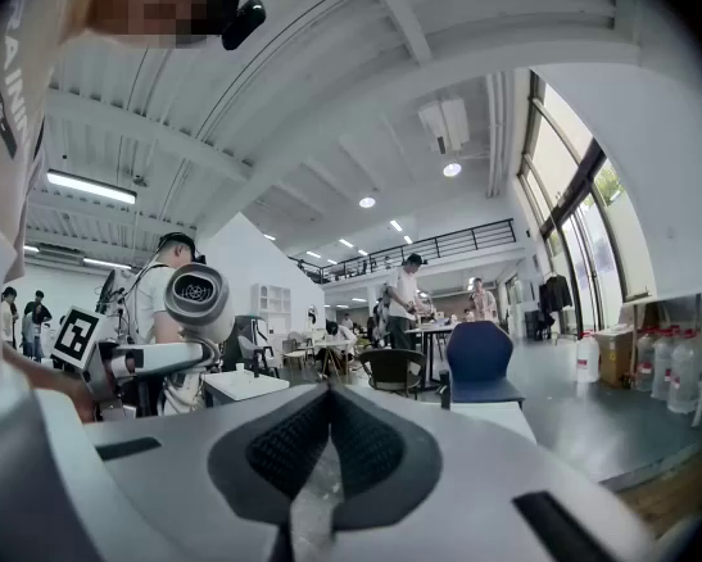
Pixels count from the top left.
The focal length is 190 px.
which one is more distant the surface at (353, 190) or the hair dryer at pixel (196, 297)
The surface at (353, 190).
The surface at (413, 207) vs the surface at (190, 189): is the first one nearer the camera?
No.
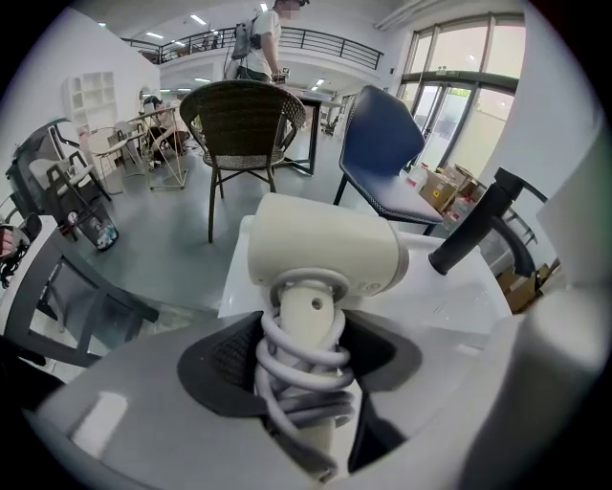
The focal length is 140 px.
which one is more distant the surface at (290, 283) or the surface at (417, 186)
The surface at (417, 186).
The surface at (239, 183) vs the surface at (365, 223): is the first one nearer the camera?
No.
